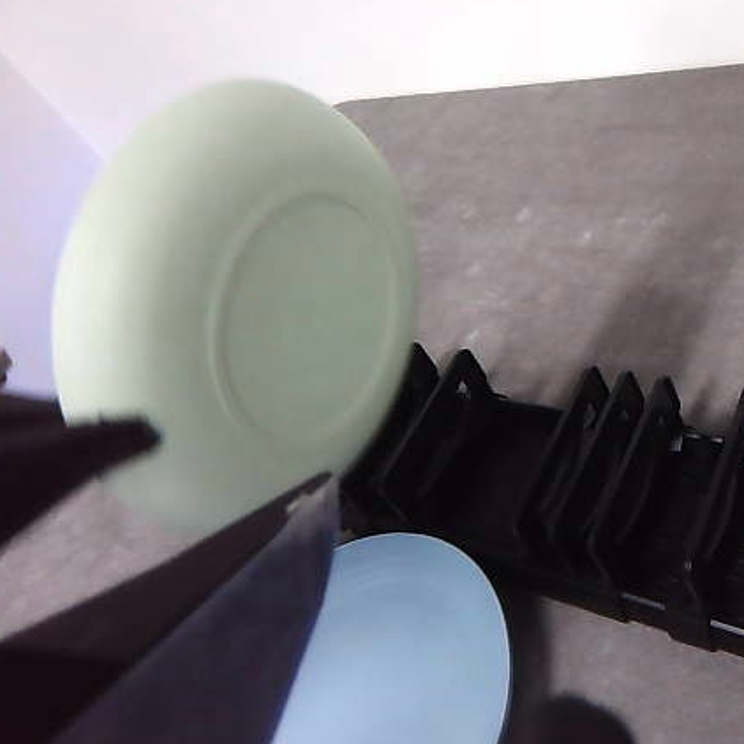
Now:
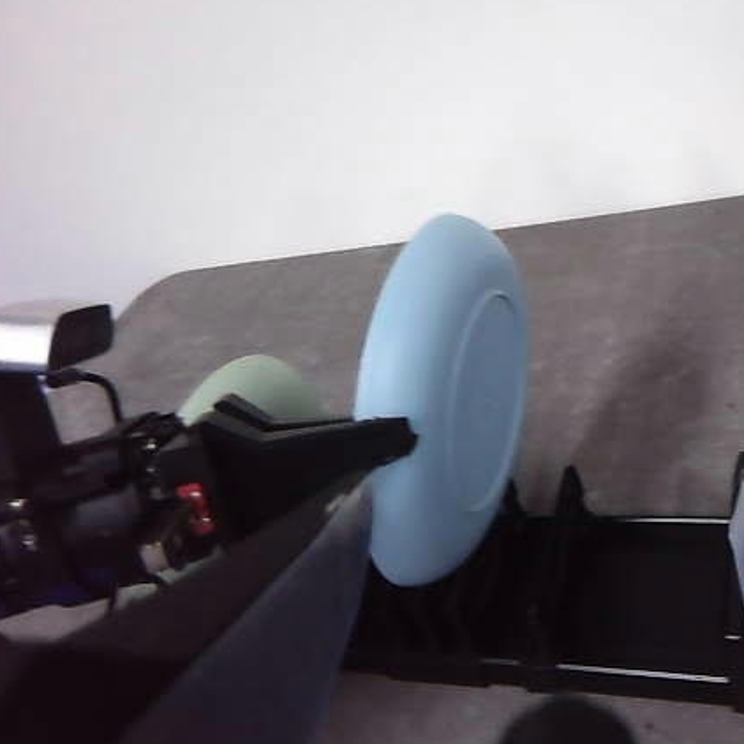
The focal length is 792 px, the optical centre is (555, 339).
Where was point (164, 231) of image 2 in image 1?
[328, 56]
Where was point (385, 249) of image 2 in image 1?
[557, 87]
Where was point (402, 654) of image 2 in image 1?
[534, 571]
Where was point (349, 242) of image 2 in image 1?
[517, 78]
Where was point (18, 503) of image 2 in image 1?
moved
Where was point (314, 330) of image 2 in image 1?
[472, 179]
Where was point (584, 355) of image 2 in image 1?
out of view
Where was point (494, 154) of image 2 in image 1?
out of view
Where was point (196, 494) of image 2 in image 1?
moved
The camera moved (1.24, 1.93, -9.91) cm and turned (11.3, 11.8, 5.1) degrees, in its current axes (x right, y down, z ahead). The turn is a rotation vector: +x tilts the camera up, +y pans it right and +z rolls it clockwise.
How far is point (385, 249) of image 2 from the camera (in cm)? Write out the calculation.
Same point in image 1: (557, 87)
Lens distortion: small
Corrected for the turn = (557, 87) rotated by (-11.3, -11.8, -5.1) degrees = (379, 255)
Disparity in x = 379 - 385 = -6 px, too small to triangulate
Estimated depth: about 95.2 cm
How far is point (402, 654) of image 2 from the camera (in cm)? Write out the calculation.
Same point in image 1: (534, 571)
Lens distortion: small
Corrected for the turn = (534, 571) rotated by (-11.3, -11.8, -5.1) degrees = (389, 771)
Disparity in y = 771 - 654 = 117 px
Pixels from centre = 771 - 339 = 432 px
Depth = (focal length * move down - pixels from centre * move ahead) / disparity = (792 * 1.93 - 432 * (-9.91)) / 117 = (1528.56 - (-4281.12)) / 117 = 5809.68 / 117 = 49.7 cm
